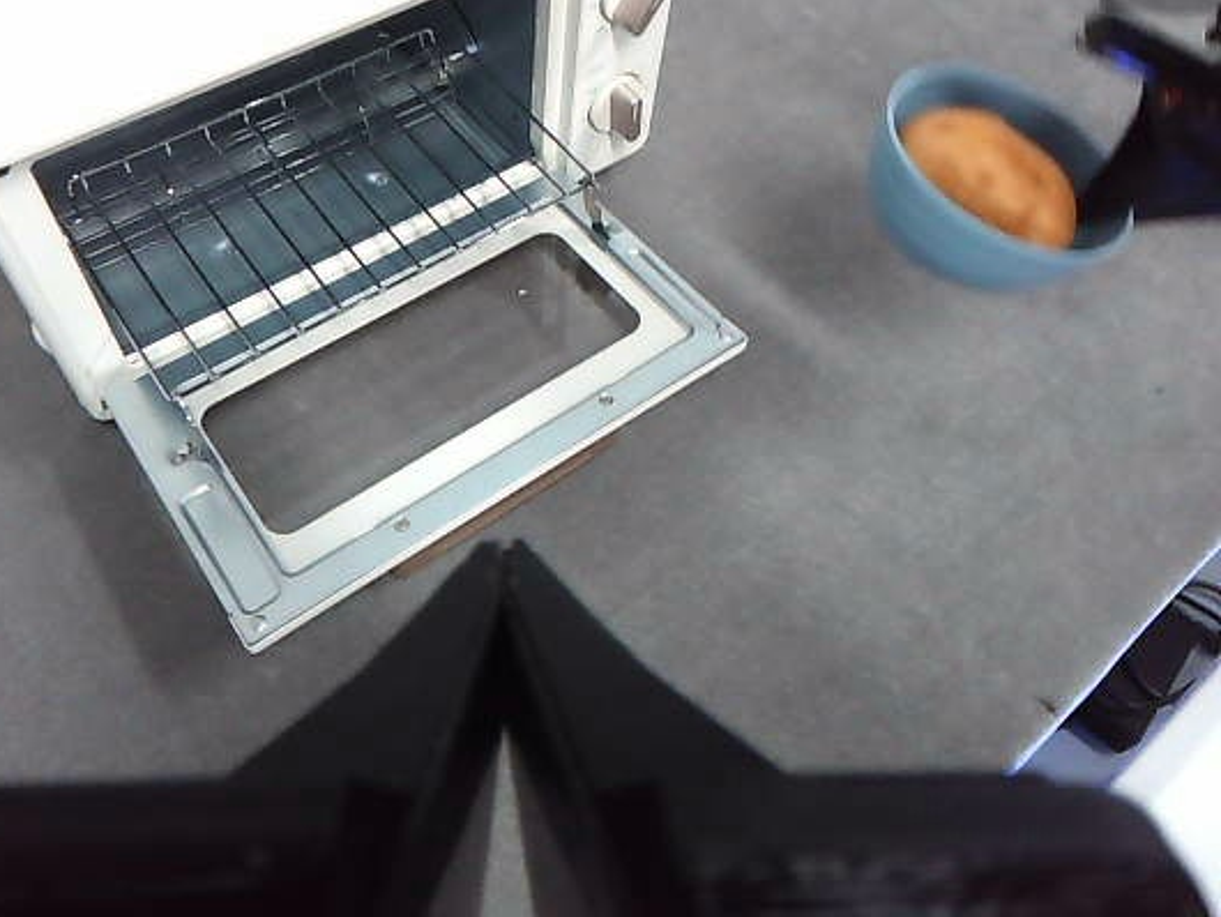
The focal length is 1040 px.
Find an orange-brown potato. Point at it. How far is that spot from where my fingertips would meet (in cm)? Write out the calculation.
Where the fingertips would meet: at (509, 617), depth ~ 12.3 cm
Orange-brown potato: at (973, 155), depth ~ 51.3 cm
Ahead = object depth - fingertip depth = 51.3 - 12.3 = 39.0 cm
Right of the fingertips ~ 22.9 cm
Down from the fingertips ~ -13.2 cm
Straight-line distance = sqrt(ahead**2 + right**2 + down**2) = sqrt(39.0**2 + 22.9**2 + (-13.2)**2) = 47.1 cm
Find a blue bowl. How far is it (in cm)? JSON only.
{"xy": [927, 224], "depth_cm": 50.2}
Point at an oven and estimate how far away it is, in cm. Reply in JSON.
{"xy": [277, 93], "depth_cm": 62.4}
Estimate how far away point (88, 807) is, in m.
0.056
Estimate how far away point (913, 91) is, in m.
0.540
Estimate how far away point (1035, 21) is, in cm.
76.3
